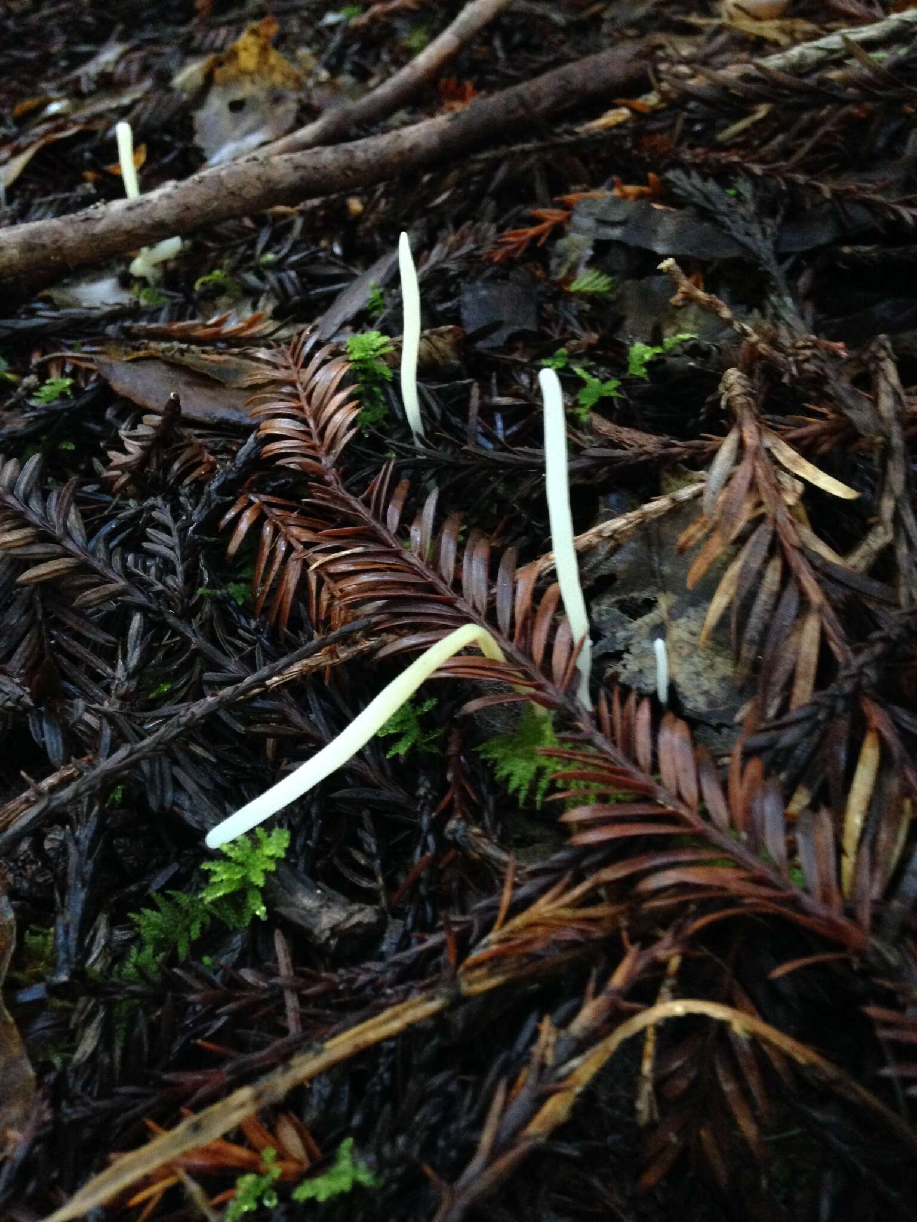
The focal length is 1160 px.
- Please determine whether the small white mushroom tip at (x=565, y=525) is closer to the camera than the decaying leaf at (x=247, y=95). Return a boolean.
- True
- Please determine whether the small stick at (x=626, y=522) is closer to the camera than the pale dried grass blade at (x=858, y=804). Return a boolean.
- False
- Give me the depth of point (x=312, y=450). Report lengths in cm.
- ~17.4 centimetres.
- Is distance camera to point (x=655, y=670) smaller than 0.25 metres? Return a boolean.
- True
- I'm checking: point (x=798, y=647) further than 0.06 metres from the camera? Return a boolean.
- True
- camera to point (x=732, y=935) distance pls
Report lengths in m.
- ~0.128 metres.
